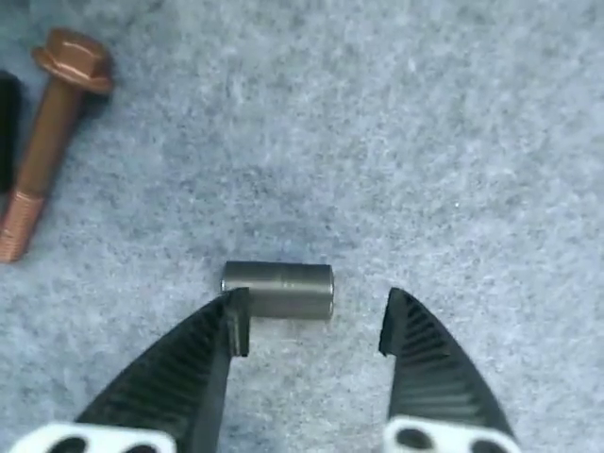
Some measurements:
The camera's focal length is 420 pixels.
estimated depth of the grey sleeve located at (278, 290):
13.3 centimeters.
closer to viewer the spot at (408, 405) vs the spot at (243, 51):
The spot at (408, 405).
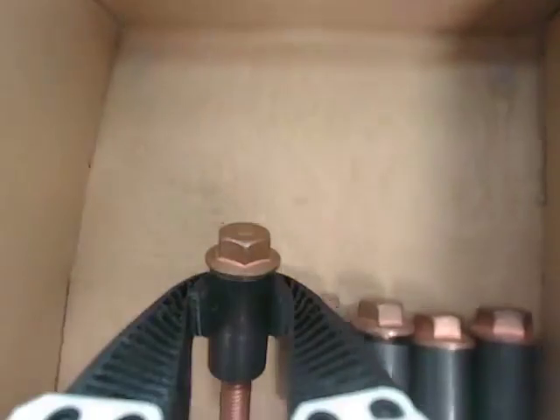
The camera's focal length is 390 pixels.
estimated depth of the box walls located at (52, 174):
15.5 centimeters.
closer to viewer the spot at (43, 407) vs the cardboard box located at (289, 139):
The spot at (43, 407).
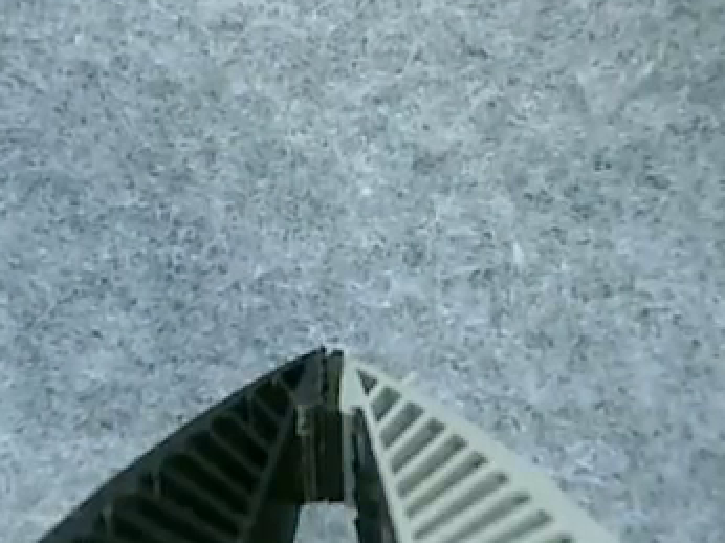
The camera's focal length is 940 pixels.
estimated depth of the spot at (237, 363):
13.6 centimeters.
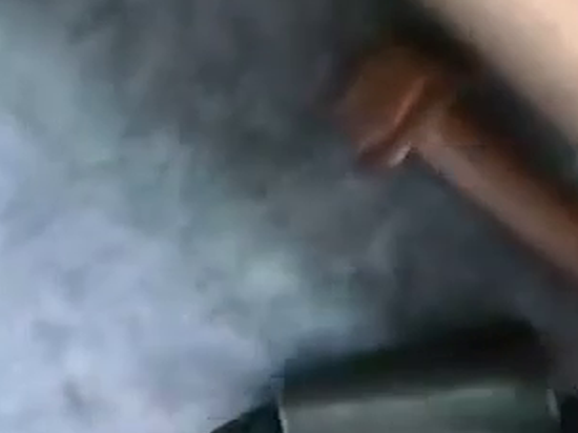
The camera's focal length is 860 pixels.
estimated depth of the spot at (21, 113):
11.3 centimeters.
